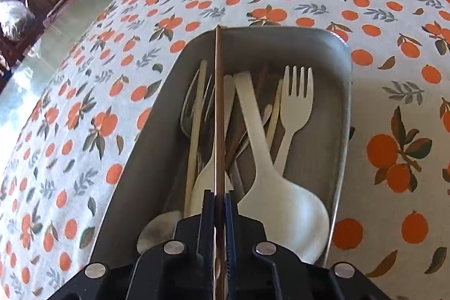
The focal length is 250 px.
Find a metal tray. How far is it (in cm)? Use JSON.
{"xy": [158, 170], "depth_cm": 17.3}
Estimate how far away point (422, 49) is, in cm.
17.3
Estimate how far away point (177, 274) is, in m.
0.070
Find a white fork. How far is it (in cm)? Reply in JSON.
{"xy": [296, 102], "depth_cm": 18.0}
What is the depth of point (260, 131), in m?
0.158
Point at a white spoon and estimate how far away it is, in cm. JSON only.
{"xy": [294, 216], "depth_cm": 12.6}
